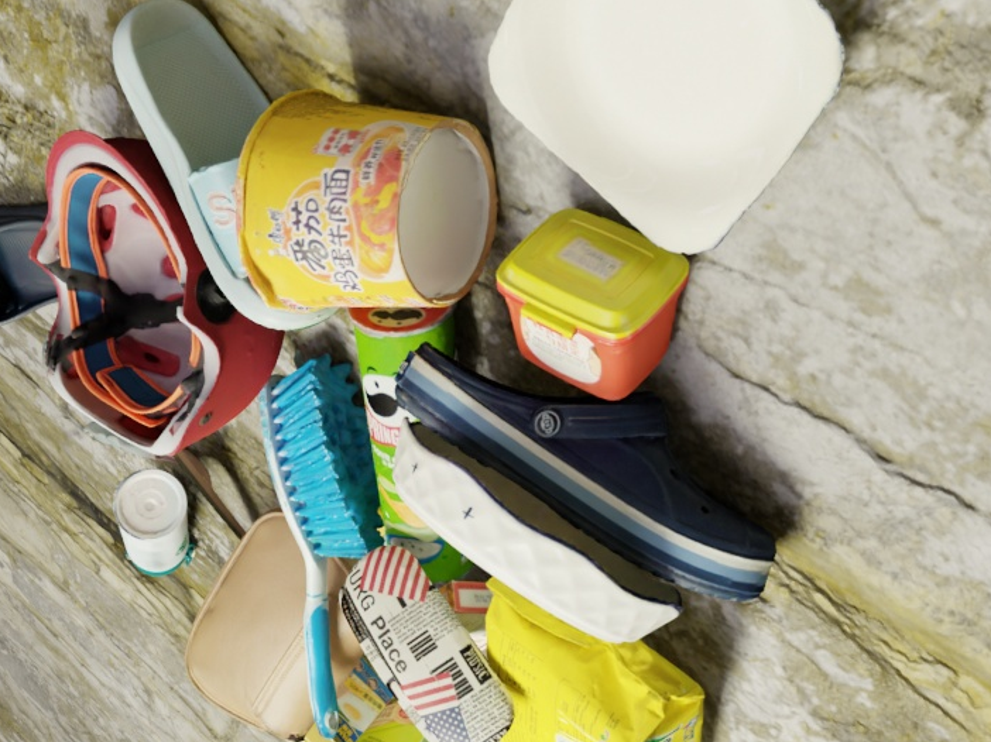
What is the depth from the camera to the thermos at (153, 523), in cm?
127.5
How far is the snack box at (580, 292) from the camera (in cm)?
73.2
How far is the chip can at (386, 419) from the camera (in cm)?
92.0
